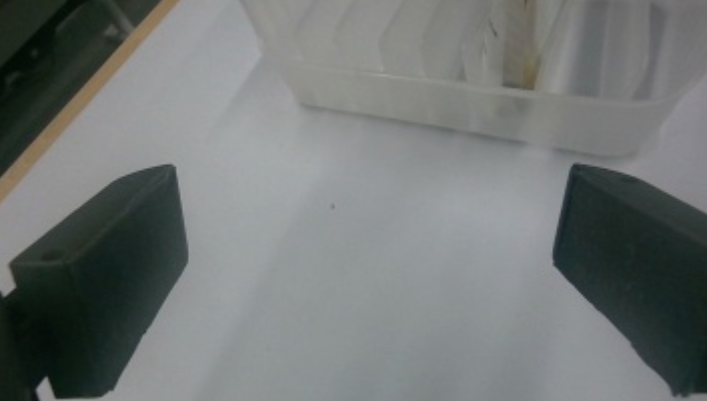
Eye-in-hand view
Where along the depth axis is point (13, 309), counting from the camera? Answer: In camera coordinates, point (13, 309) has a depth of 6.3 cm.
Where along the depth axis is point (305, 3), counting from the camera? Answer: In camera coordinates, point (305, 3) has a depth of 29.2 cm.
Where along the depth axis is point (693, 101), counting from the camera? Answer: In camera coordinates, point (693, 101) has a depth of 23.4 cm.
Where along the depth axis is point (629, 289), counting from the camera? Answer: In camera coordinates, point (629, 289) has a depth of 8.0 cm.
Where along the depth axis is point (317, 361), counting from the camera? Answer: In camera coordinates, point (317, 361) has a depth of 21.0 cm.
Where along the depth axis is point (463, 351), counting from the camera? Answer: In camera coordinates, point (463, 351) has a depth of 19.7 cm.
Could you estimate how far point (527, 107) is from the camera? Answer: The estimated depth of point (527, 107) from the camera is 21.4 cm.
